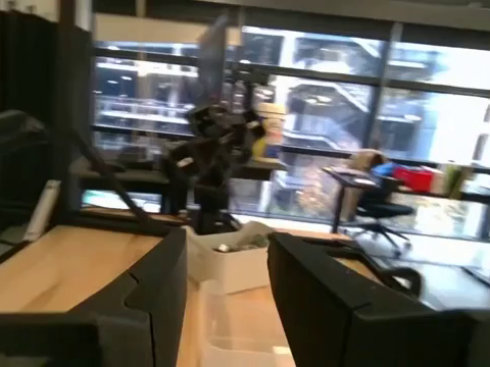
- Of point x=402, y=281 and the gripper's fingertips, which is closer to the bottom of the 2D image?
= point x=402, y=281
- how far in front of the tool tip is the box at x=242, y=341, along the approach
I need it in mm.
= 255
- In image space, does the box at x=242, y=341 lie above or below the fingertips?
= below
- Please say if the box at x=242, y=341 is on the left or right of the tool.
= right
